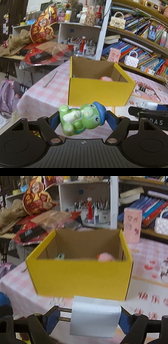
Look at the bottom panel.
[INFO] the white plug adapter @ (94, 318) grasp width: 4 cm
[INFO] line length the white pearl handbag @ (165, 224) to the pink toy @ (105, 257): 45 cm
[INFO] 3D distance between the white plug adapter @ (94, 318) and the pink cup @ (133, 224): 56 cm
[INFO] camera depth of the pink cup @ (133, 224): 56 cm
